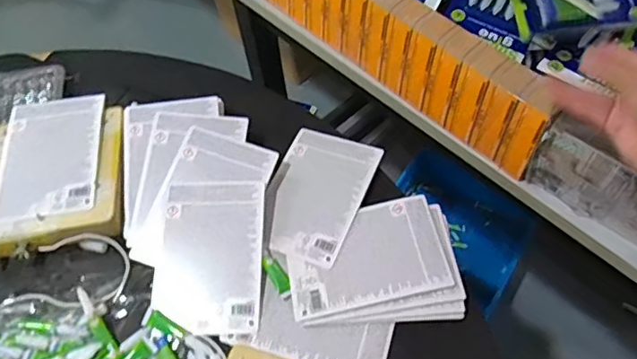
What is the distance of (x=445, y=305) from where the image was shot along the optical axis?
553mm

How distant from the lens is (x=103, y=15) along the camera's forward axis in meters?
2.00

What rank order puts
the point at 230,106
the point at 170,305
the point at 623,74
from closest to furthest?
the point at 623,74 < the point at 170,305 < the point at 230,106

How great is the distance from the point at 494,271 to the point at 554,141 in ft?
2.97

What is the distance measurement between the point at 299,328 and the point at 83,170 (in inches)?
12.34

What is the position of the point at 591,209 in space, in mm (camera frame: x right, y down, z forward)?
(309, 34, 597)

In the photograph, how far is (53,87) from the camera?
29.67 inches

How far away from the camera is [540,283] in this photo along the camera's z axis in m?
1.29

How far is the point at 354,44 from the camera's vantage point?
2.435 ft

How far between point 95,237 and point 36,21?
1.70m

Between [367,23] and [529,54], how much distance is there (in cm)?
20.9

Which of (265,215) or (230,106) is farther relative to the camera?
(230,106)

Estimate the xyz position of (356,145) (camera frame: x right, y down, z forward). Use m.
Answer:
(0.048, -0.042, 0.667)

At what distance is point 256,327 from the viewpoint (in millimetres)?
564

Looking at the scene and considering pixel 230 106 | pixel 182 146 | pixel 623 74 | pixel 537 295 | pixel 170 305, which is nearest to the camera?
pixel 623 74

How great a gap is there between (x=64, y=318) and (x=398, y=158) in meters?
1.15

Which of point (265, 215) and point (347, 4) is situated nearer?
point (265, 215)

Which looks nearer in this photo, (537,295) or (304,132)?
(304,132)

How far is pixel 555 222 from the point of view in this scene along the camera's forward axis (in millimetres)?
629

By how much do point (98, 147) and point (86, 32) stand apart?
1.46 meters

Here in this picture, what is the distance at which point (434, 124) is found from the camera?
2.297ft

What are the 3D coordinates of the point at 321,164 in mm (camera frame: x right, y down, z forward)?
(4, -19, 659)

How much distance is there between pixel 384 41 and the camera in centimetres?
68.3
